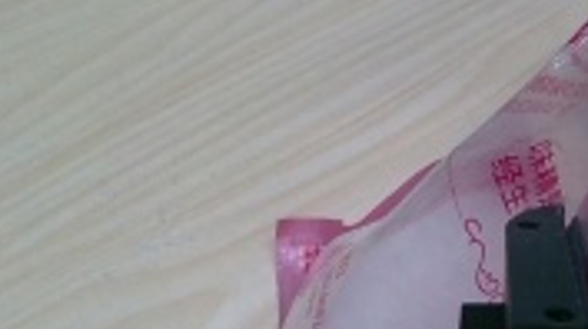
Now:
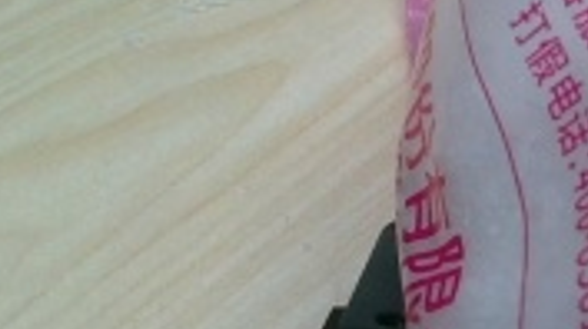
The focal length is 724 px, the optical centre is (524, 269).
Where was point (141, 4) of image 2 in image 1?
[116, 243]
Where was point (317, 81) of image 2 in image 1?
[244, 305]
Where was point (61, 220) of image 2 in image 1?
out of view
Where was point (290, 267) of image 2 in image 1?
out of view
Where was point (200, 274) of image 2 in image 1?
out of view
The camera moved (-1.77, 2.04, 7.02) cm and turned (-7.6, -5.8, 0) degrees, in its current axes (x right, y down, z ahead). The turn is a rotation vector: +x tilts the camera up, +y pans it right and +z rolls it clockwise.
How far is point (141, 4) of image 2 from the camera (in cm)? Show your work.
In image 1: (116, 243)
Lens distortion: small
Corrected for the turn = (116, 243) rotated by (7.6, 5.8, 0) degrees = (203, 149)
Parallax in y = 149 - 4 = 145 px
Pixels from centre = 149 - 269 = -120 px
Depth = (focal length · move down - pixels from centre · move ahead) / parallax = (724 · 2.04 - (-120) · 7.02) / 145 = (1476.96 - (-842.4)) / 145 = 2319.36 / 145 = 16.0 cm
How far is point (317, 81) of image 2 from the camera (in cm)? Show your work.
In image 1: (244, 305)
Lens distortion: small
Corrected for the turn = (244, 305) rotated by (7.6, 5.8, 0) degrees = (325, 209)
Parallax in y = 209 - 81 = 128 px
Pixels from centre = 209 - 269 = -60 px
Depth = (focal length · move down - pixels from centre · move ahead) / parallax = (724 · 2.04 - (-60) · 7.02) / 128 = (1476.96 - (-421.2)) / 128 = 1898.16 / 128 = 14.8 cm
